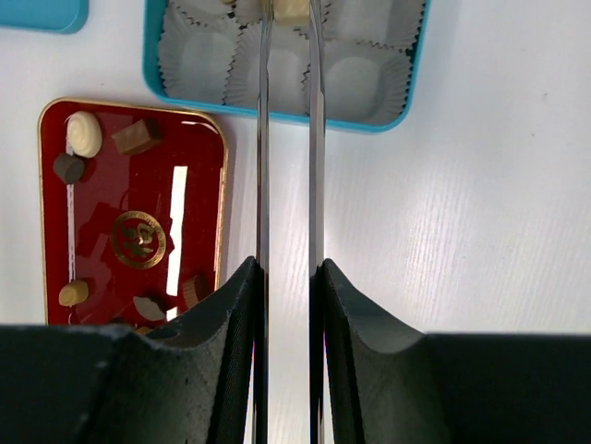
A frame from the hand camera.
Q: Is the teal lid lost if only the right half of the frame is kept?
1. yes
2. no
A: 1
Q: Placing a thin print of this photo face up on a lightbox and looking down, which side would the teal lid appear on: left or right?
1. right
2. left
A: 2
